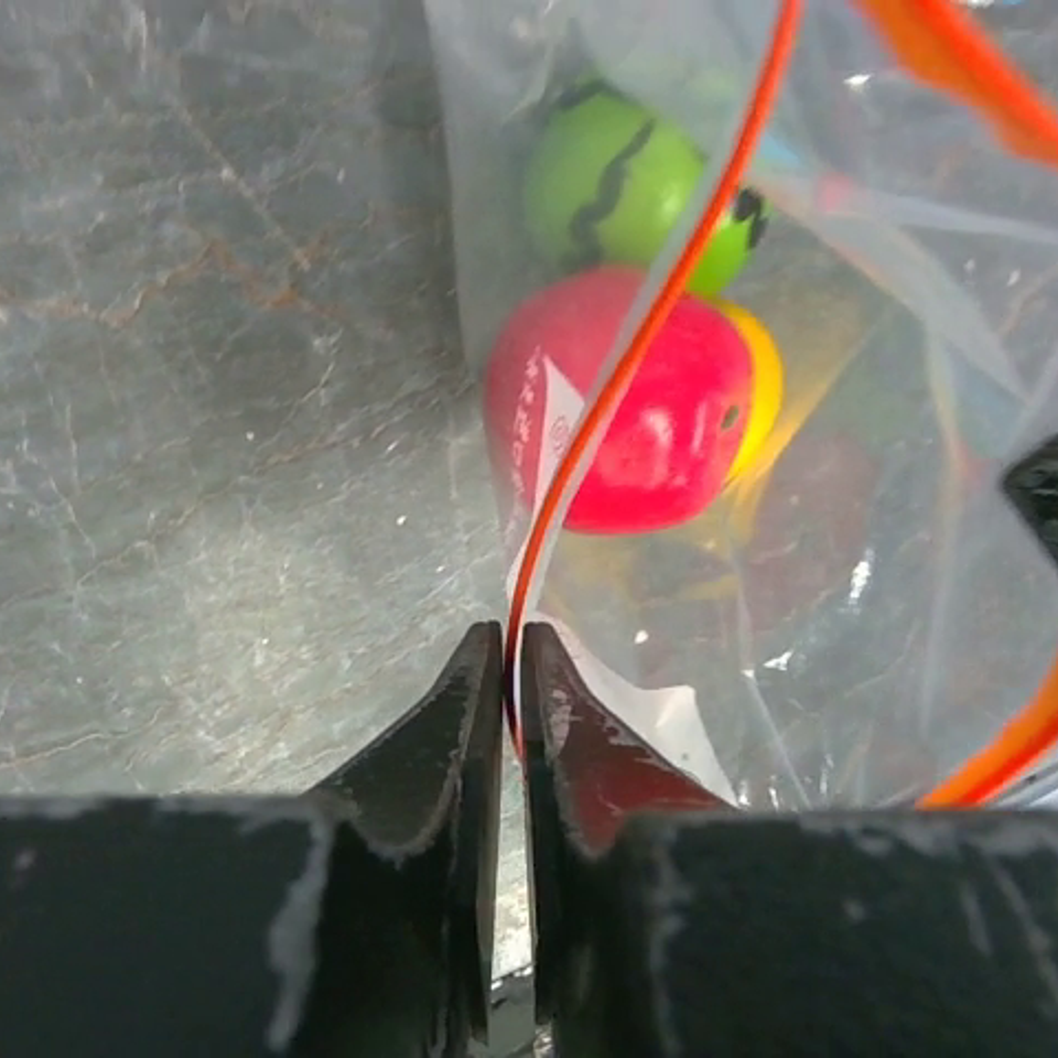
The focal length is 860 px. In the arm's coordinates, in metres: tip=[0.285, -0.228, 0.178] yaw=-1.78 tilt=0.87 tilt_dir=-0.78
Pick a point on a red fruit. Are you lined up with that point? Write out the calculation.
Red fruit: pixel (673, 439)
Where the gripper would land, going straight down: (246, 513)
Offset right in the image ≈ 0.087 m
Offset up in the image ≈ 0.027 m
Image right, in the arm's axes = (cos(yaw), sin(yaw)) = (cos(-1.78), sin(-1.78)) = (-0.208, -0.978)
Image up, in the arm's axes = (-sin(yaw), cos(yaw)) = (0.978, -0.208)
Move = offset right * image right + offset up * image up = 0.087 * (-0.208, -0.978) + 0.027 * (0.978, -0.208) = (0.008, -0.091) m
Target = tip + move = (0.285, -0.228) + (0.008, -0.091) = (0.293, -0.319) m
Distance to move = sqrt(0.008^2 + (-0.091)^2) = 0.091 m
Lined up (within 0.02 m)? 0.091 >= 0.02, so no
